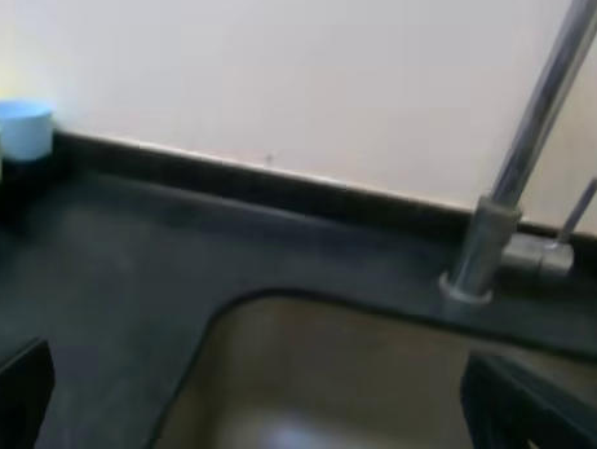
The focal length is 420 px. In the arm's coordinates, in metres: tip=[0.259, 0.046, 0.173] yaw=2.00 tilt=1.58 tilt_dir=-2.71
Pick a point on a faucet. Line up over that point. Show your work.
Faucet: pixel (522, 152)
Spot straight below the gripper: below the picture
Gap right in the picture ≈ 0.207 m
Gap up in the picture ≈ 0.252 m
Picture right, in the arm's axes = (cos(yaw), sin(yaw)) = (cos(2.00), sin(2.00)) = (-0.416, 0.909)
Picture up, in the arm's axes = (-sin(yaw), cos(yaw)) = (-0.909, -0.416)
Move = gap right × picture right + gap up × picture up = 0.207 × (-0.416, 0.909) + 0.252 × (-0.909, -0.416) = (-0.315, 0.083) m
Goal = tip + move = (0.259, 0.046) + (-0.315, 0.083) = (-0.056, 0.129) m
Length of the move = √((-0.315)² + 0.083²) = 0.326 m
Lined up already (within 0.02 m)? 0.326 ≥ 0.02, so no
